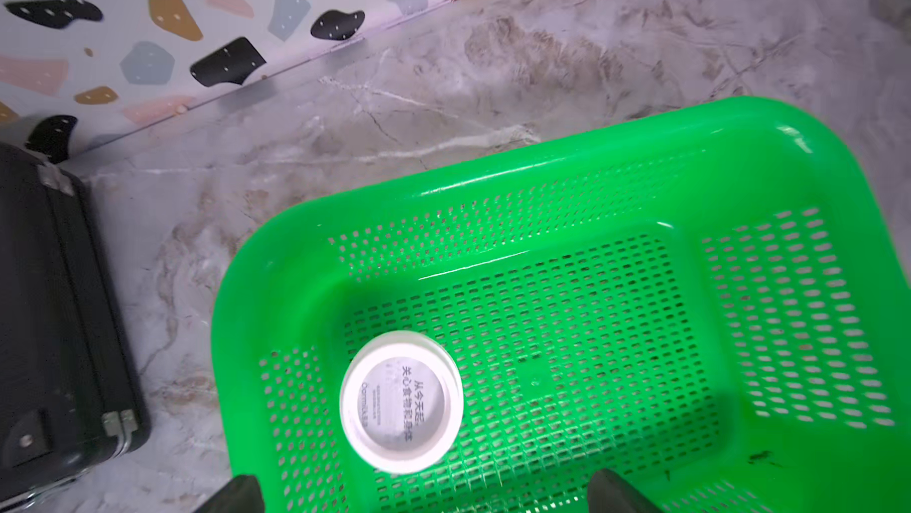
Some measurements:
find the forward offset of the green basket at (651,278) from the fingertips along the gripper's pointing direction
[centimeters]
Counting only the direction the gripper points, the green basket at (651,278) is ahead of the jaw tips by 18.7 cm.
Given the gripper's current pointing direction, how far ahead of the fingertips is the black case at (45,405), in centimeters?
The along-axis distance from the fingertips to the black case at (45,405) works out to 8.7 cm.
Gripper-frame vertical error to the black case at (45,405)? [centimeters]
For the arm to point straight at the black case at (45,405), its up/down shift in the gripper frame is 5.5 cm down.
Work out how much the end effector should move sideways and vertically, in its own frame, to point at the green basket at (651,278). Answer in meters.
To line the gripper up with the green basket at (651,278) in its own frame, it should move 0.184 m right and 0.023 m down.
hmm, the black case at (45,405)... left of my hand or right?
Aligning the TCP with the black case at (45,405) requires a shift to the left.
